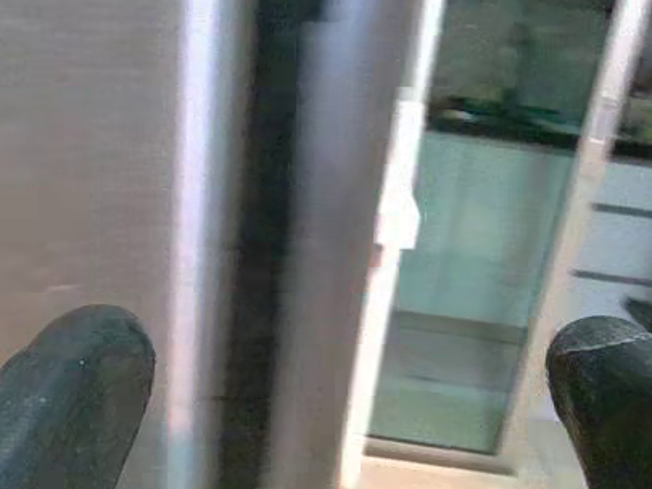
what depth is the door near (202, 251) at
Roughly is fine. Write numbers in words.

one hundred twenty-five millimetres

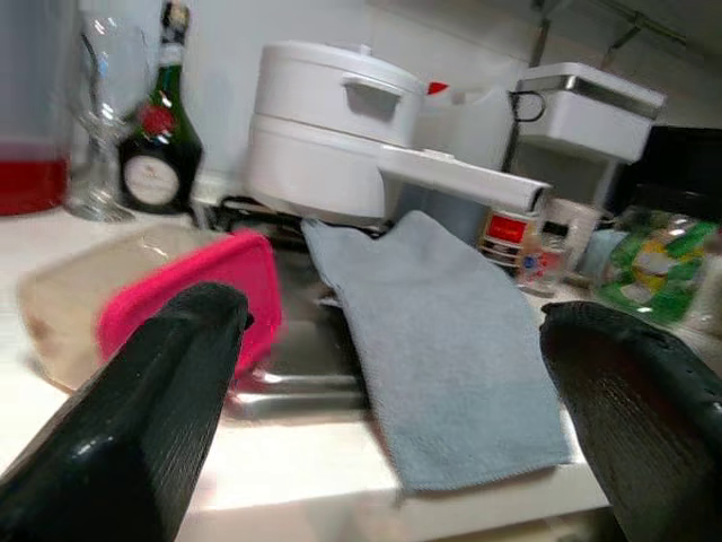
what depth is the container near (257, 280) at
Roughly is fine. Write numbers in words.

two hundred twenty-six millimetres

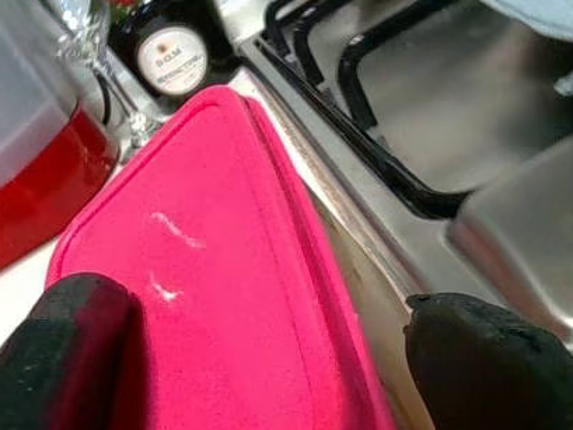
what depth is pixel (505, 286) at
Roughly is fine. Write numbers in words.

one hundred thirty-eight millimetres

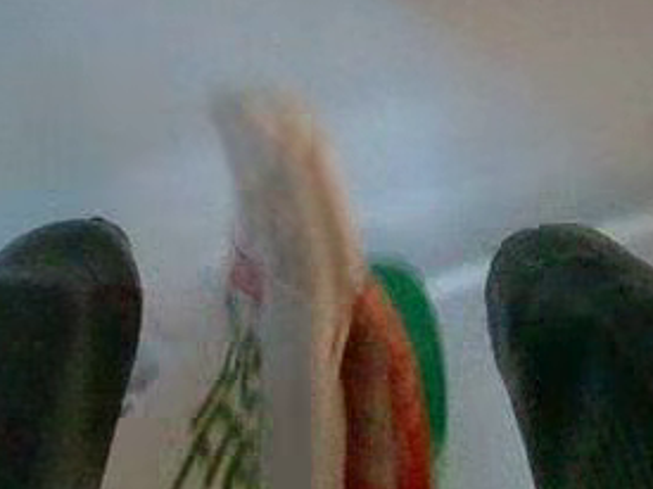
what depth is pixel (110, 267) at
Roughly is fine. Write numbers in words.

ninety millimetres

